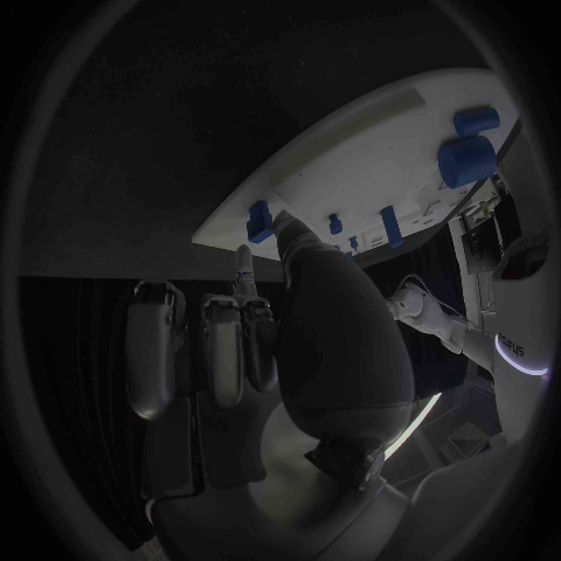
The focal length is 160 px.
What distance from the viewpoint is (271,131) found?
8.3cm

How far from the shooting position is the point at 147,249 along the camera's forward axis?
0.525ft

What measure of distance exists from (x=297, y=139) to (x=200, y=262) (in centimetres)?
21.1

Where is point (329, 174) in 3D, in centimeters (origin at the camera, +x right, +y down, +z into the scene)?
(3.6, -5.9, 9.6)

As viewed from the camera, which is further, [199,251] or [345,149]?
[199,251]

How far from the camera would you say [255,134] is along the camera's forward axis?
83 mm

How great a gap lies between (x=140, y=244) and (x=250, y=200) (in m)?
0.146

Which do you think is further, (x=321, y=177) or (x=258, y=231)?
(x=258, y=231)

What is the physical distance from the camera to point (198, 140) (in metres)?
0.075

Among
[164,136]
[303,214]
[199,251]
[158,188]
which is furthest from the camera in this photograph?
[199,251]

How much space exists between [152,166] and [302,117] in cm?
10.2

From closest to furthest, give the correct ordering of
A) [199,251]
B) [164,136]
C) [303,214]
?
1. [164,136]
2. [303,214]
3. [199,251]

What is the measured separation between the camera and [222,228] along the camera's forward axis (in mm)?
157

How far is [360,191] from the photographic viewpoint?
0.381 ft

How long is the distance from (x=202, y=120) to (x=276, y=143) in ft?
0.162

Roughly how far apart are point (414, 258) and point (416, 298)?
115.0cm

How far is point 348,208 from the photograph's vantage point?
0.465ft

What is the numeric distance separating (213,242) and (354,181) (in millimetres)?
158

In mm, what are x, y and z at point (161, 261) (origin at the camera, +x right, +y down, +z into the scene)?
(-173, -23, 197)

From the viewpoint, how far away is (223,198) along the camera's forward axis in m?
0.128

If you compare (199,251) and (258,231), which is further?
(199,251)

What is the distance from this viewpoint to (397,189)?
0.118 metres

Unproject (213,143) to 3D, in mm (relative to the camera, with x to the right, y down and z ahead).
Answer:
(-40, -70, 80)
